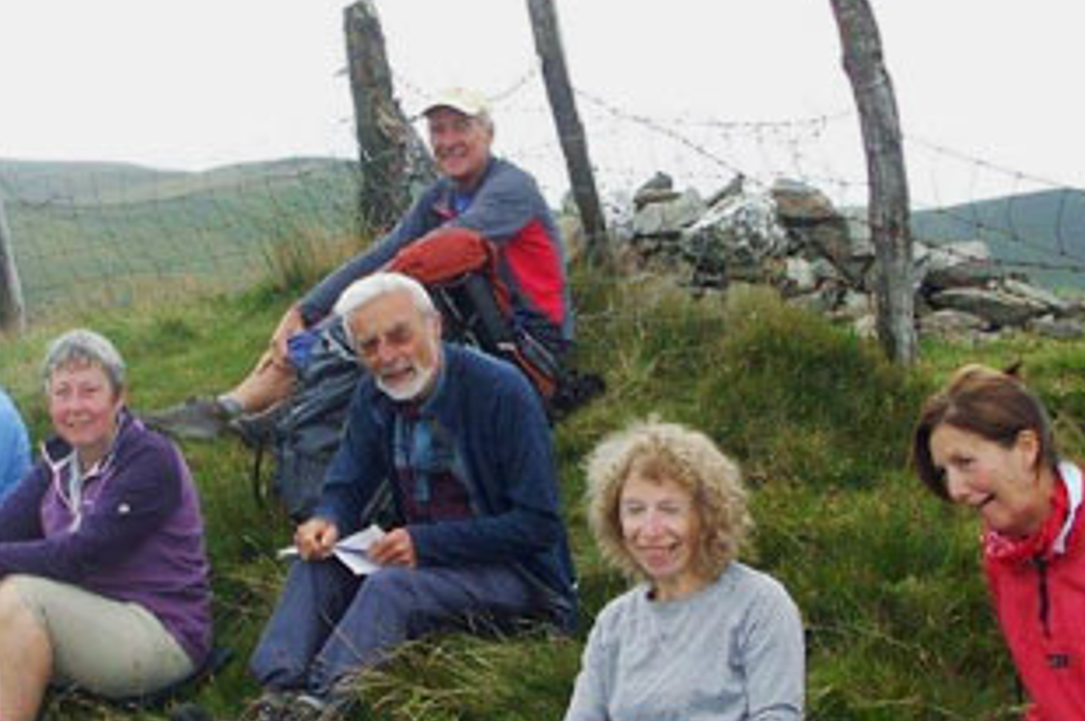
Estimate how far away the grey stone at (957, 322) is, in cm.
889.8
